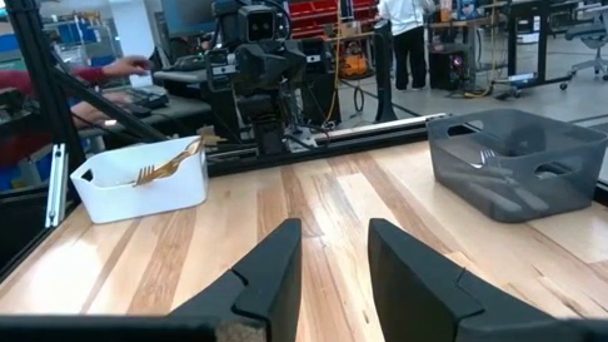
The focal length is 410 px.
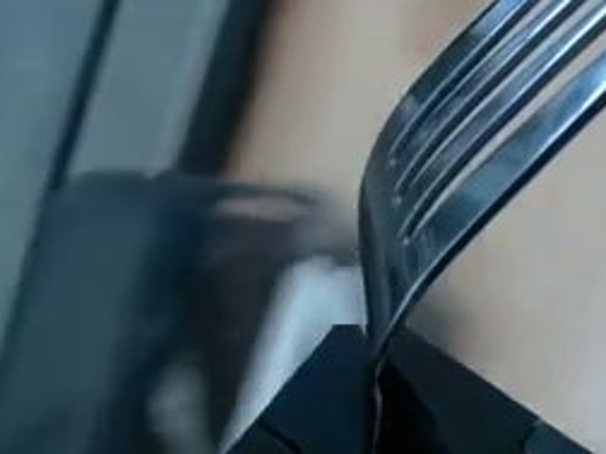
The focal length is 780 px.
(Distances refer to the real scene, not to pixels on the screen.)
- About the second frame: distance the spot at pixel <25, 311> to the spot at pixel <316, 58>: 16.0 centimeters
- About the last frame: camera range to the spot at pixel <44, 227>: 28.2 centimeters
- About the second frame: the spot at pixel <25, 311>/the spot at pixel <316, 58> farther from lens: The spot at pixel <316, 58>
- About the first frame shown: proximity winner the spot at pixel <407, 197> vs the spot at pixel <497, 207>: The spot at pixel <497, 207>
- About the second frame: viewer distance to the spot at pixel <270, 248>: 31.9 centimeters
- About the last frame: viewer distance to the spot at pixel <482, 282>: 27.0 centimeters
